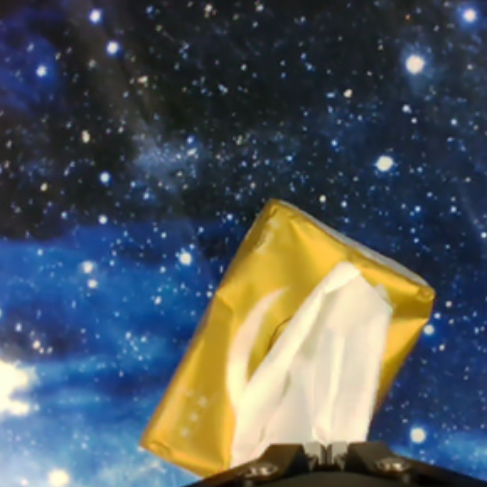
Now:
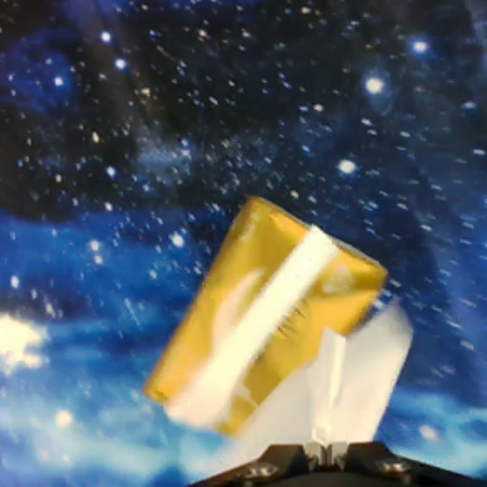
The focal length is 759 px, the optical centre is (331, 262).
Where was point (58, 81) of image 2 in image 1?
[41, 71]
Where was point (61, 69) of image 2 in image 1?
[45, 57]
